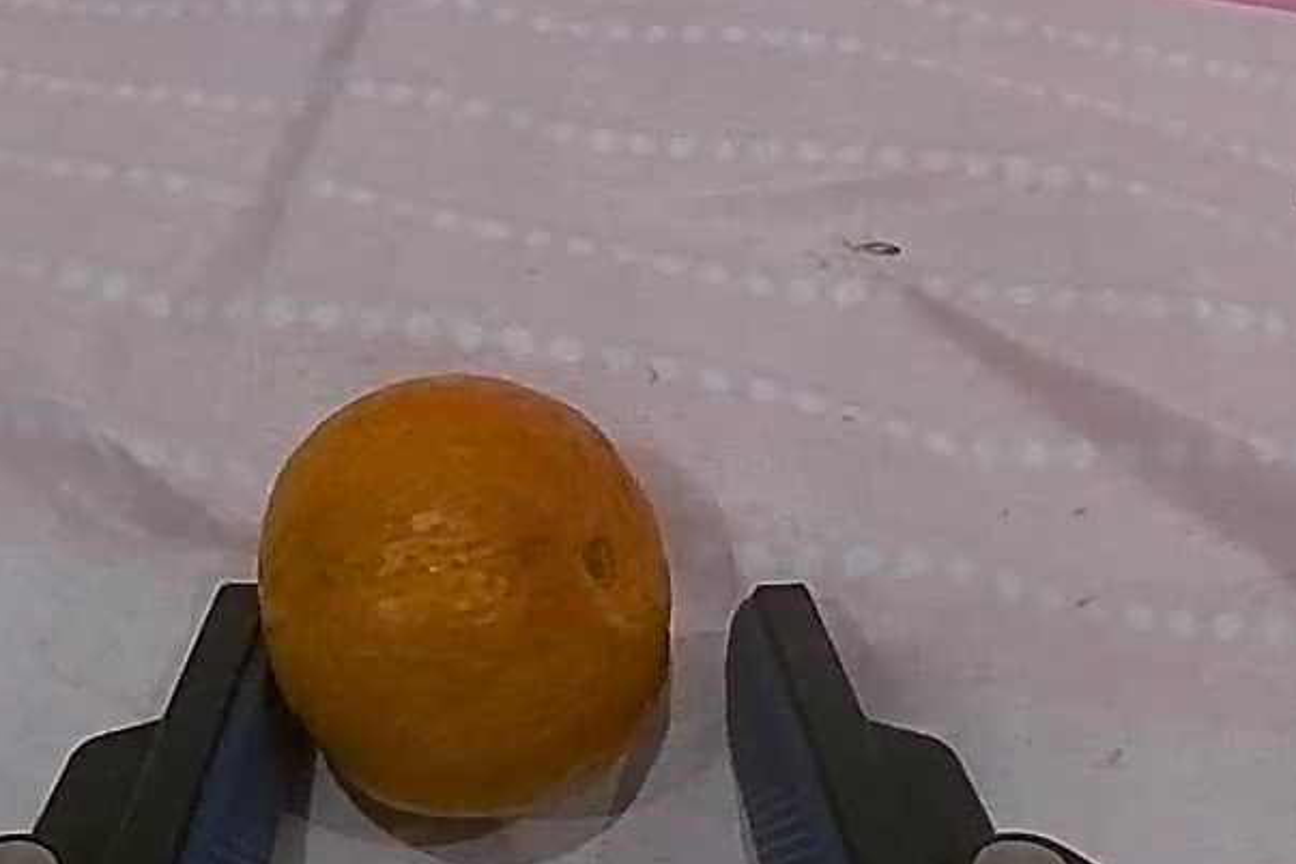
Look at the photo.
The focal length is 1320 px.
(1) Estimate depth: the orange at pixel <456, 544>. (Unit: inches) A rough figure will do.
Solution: 4
